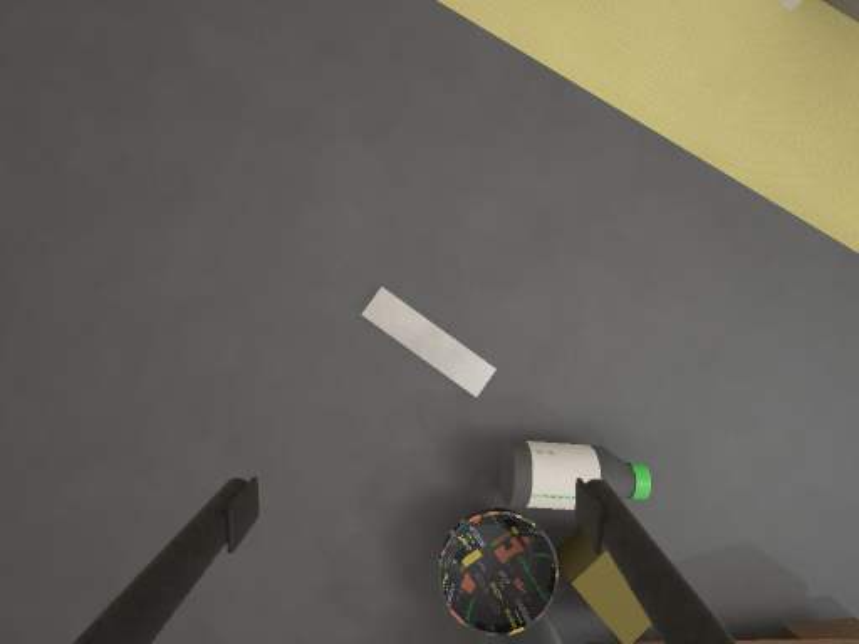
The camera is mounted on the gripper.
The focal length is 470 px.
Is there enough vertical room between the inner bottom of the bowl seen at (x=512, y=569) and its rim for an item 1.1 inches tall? yes
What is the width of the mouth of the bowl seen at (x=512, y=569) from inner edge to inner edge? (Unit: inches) 3.7 inches
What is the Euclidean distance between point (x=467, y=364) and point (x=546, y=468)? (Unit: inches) 4.4 inches
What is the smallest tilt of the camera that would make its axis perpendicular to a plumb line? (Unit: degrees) 86 degrees
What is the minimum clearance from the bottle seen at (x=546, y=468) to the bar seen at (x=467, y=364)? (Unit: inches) 1.8 inches
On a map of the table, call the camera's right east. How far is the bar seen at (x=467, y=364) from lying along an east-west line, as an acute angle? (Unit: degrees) 36 degrees
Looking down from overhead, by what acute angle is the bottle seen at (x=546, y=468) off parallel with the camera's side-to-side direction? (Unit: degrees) 4 degrees
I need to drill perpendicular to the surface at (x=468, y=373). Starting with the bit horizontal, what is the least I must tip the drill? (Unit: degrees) 90 degrees
